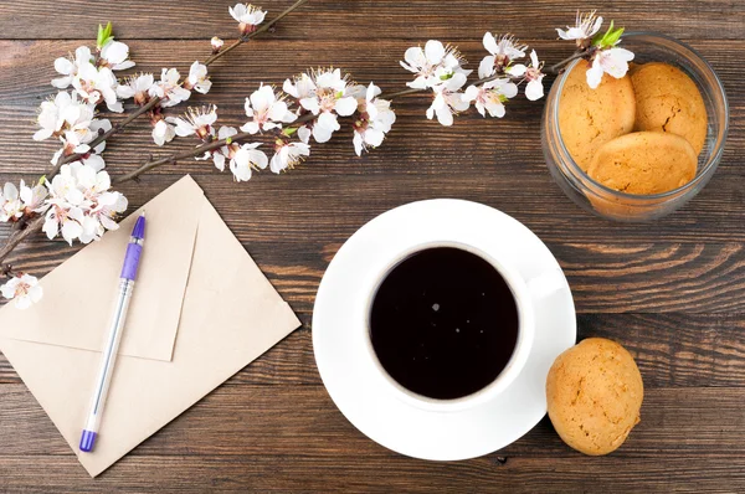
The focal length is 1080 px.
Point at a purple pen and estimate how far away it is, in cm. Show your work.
Pixel: (113, 336)
Endpoints: (86, 451), (143, 212)
Apparent span = √((143 - 86)² + (451 - 212)²) = 246 px
True span ≈ 14.8 cm
Distance = focal length · true span / apparent span = 1080 · 14.8 / 246 = 65.0 cm
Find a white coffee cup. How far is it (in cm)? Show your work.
Pixel: (524, 318)
Endpoints: (363, 353), (561, 286)
Apparent span = √((561 - 363)² + (353 - 286)²) = 209 px
True span ≈ 11.6 cm
Distance = focal length · true span / apparent span = 1080 · 11.6 / 209 = 59.9 cm
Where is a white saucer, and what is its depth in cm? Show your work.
Pixel: (395, 410)
Endpoints: (420, 201), (450, 459)
Apparent span = √((450 - 420)² + (459 - 201)²) = 260 px
True span ≈ 15.0 cm
Distance = focal length · true span / apparent span = 1080 · 15.0 / 260 = 62.3 cm
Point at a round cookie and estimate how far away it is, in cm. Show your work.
Pixel: (595, 396)
Endpoints: (591, 454), (597, 338)
Apparent span = √((597 - 591)² + (454 - 338)²) = 116 px
True span ≈ 6.6 cm
Distance = focal length · true span / apparent span = 1080 · 6.6 / 116 = 61.4 cm
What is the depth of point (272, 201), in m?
0.668
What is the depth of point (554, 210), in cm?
66.6
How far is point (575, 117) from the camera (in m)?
0.625
